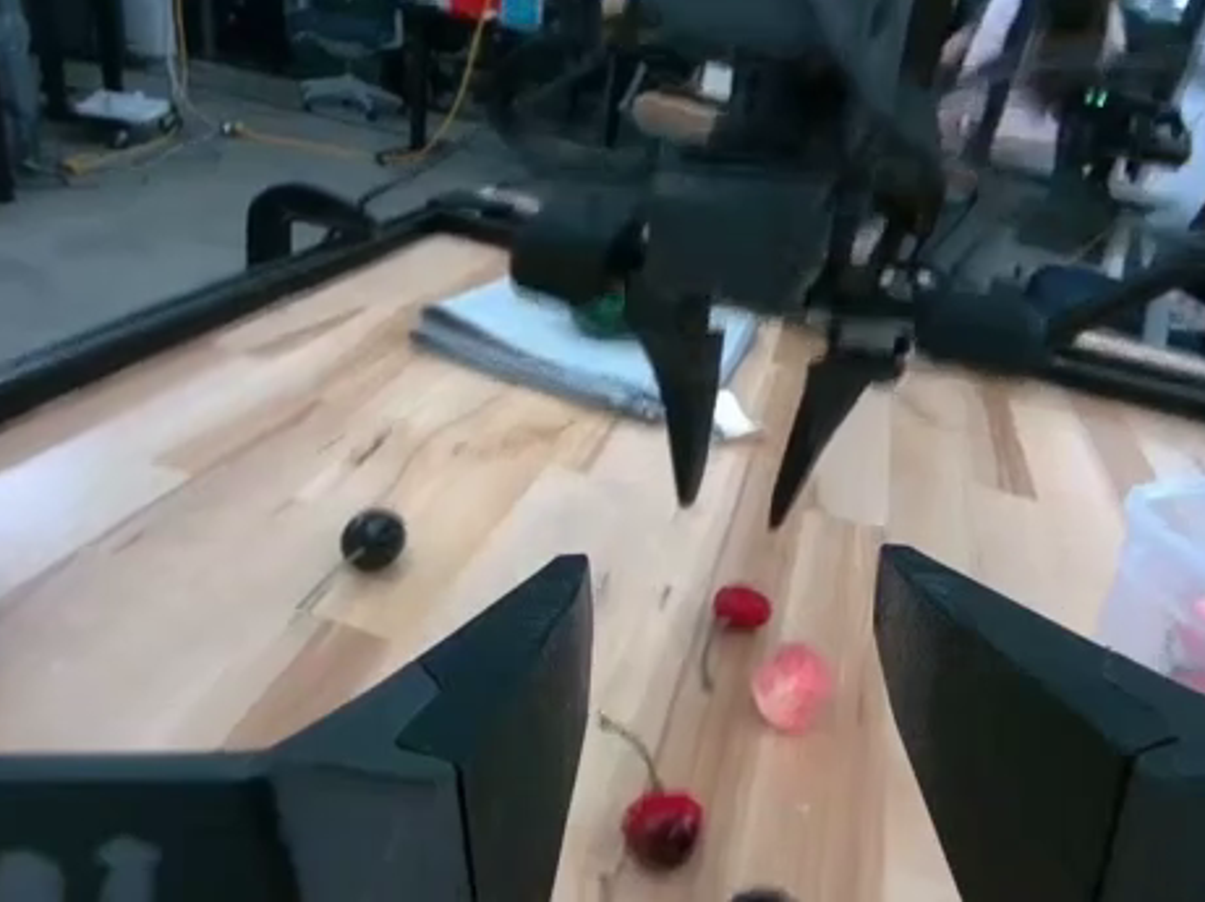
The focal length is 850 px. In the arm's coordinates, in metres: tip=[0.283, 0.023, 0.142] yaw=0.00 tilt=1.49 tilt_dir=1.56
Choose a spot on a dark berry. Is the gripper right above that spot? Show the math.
Dark berry: at (372, 537)
Where the gripper would land: below the picture
Error right in the picture: about -0.097 m
Error up in the picture: about 0.190 m
Picture right, in the arm's axes = (cos(yaw), sin(yaw)) = (cos(0.00), sin(0.00)) = (1.000, 0.000)
Picture up, in the arm's axes = (-sin(yaw), cos(yaw)) = (0.000, 1.000)
Move = error right * picture right + error up * picture up = -0.097 * (1.000, 0.000) + 0.190 * (0.000, 1.000) = (-0.097, 0.190) m
Target = tip + move = (0.283, 0.023) + (-0.097, 0.190) = (0.186, 0.213) m
Length of the move = sqrt((-0.097)^2 + 0.190^2) = 0.213 m
Lined up (within 0.02 m)? 0.213 >= 0.02, so no
